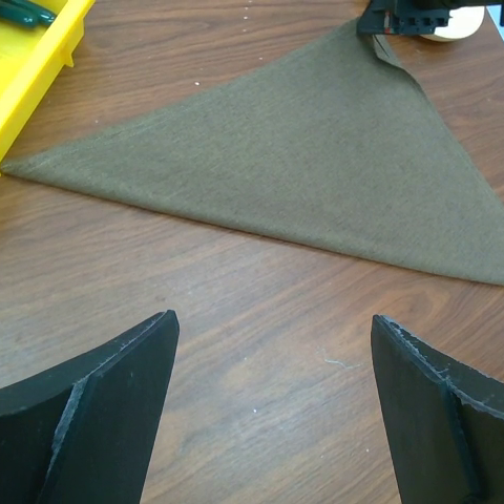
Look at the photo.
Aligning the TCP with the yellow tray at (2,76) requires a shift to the left.
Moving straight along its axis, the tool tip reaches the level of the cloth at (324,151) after 0.318 metres.
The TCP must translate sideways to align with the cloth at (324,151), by 0.044 metres to the right.
